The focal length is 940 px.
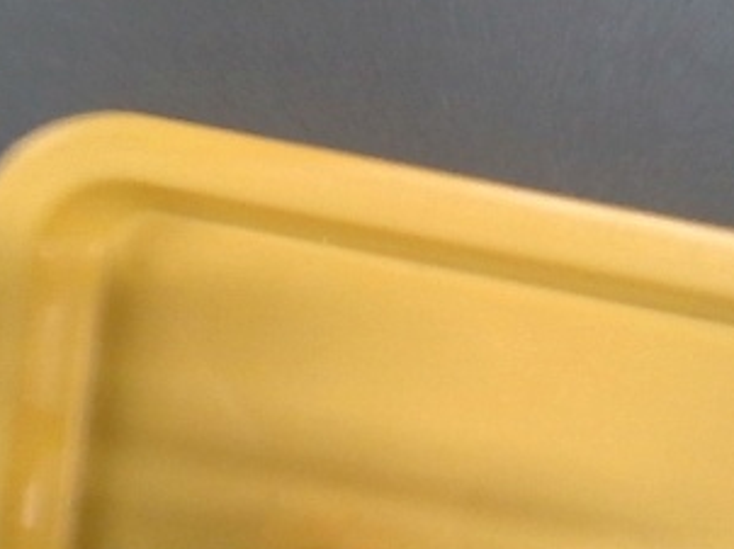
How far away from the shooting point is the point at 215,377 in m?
0.243

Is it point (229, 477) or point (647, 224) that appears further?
point (229, 477)

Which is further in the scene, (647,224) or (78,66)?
(78,66)

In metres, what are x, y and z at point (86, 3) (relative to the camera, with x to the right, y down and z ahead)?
(-0.069, -0.066, 0.235)

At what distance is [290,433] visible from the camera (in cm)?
24.4

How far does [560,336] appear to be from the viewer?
238 mm

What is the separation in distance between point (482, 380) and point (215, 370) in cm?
6.9

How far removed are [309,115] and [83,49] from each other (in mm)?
58

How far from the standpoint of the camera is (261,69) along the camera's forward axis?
0.770ft

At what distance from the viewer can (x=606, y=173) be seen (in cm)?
23.4

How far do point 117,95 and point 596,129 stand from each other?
118mm

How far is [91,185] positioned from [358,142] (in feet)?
0.215

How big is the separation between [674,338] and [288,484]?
0.349 feet

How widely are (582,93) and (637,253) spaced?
0.146 ft

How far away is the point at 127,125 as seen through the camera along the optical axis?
210 mm

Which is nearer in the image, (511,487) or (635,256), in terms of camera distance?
(635,256)

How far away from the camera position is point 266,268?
23.9cm

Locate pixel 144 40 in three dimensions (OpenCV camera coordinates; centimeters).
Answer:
(-5.5, -5.7, 23.5)

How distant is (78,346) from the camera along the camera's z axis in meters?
0.236

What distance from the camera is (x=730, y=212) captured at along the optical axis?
0.234m

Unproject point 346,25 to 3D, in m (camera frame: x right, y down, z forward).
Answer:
(-0.005, -0.060, 0.232)
